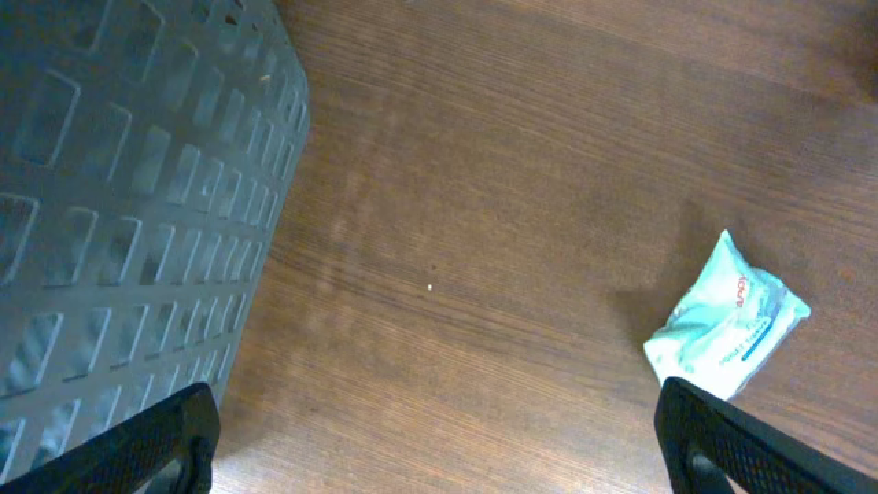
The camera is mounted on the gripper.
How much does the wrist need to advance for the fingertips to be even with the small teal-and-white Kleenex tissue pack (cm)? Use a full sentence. Looking down the gripper's axis, the fingertips are behind the small teal-and-white Kleenex tissue pack by 18.3 centimetres.
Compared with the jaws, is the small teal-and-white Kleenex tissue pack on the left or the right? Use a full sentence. From the hand's current position, the small teal-and-white Kleenex tissue pack is to the right.
